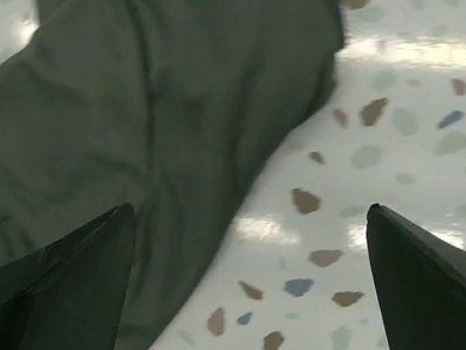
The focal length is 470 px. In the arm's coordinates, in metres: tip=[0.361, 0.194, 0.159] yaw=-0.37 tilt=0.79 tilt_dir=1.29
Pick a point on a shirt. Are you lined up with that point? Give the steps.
Shirt: pixel (161, 46)
Going straight down, the gripper lands at: (275, 169)
Gap right in the image ≈ -0.069 m
Gap up in the image ≈ 0.075 m
Image right, in the arm's axes = (cos(yaw), sin(yaw)) = (cos(-0.37), sin(-0.37)) = (0.932, -0.362)
Image up, in the arm's axes = (-sin(yaw), cos(yaw)) = (0.362, 0.932)
Move = gap right * image right + gap up * image up = -0.069 * (0.932, -0.362) + 0.075 * (0.362, 0.932) = (-0.037, 0.095) m
New position = tip + move = (0.361, 0.194) + (-0.037, 0.095) = (0.324, 0.289) m
Distance to move = sqrt((-0.037)^2 + 0.095^2) = 0.102 m
Lined up (within 0.02 m)? 0.102 >= 0.02, so no
